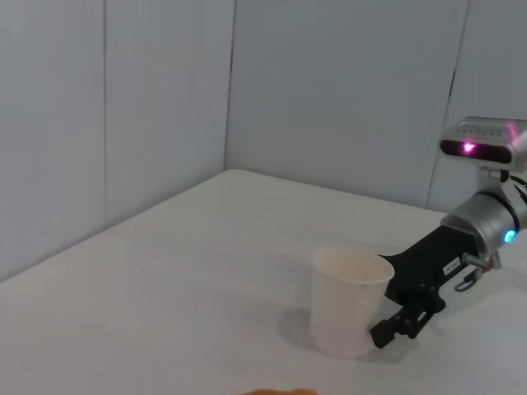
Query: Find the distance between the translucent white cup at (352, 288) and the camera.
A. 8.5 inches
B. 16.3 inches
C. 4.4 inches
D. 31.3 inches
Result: B
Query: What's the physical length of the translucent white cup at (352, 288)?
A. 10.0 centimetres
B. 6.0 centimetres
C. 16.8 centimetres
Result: A
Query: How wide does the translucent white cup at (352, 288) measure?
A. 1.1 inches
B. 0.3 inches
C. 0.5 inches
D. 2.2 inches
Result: D
